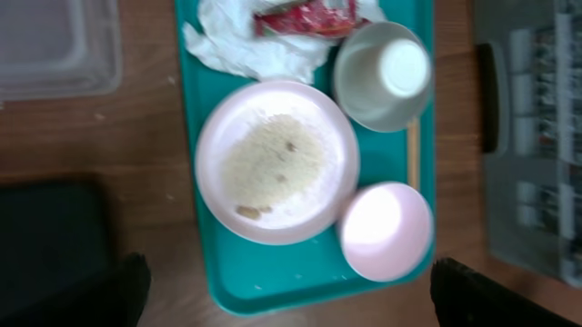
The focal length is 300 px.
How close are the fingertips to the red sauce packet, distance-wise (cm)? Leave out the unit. 28.5
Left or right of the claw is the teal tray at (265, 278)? left
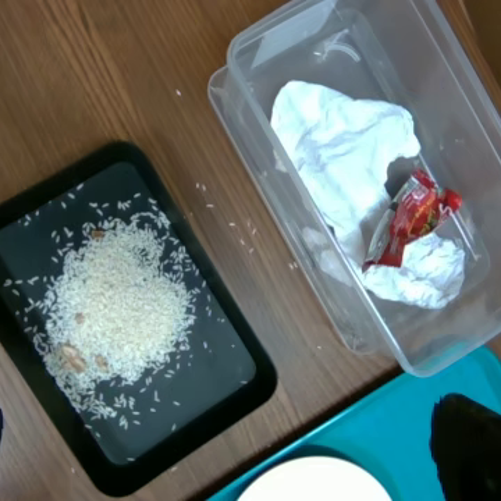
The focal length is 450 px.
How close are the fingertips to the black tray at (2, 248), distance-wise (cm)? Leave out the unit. 37.2
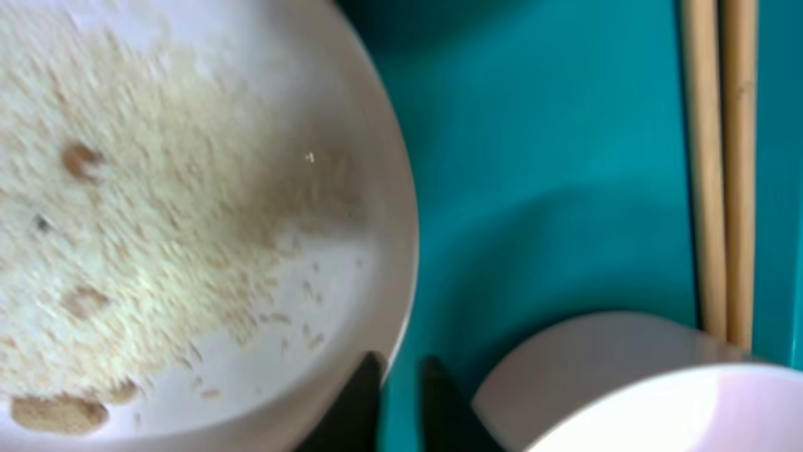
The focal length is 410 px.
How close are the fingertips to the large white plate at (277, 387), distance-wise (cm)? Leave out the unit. 5.7
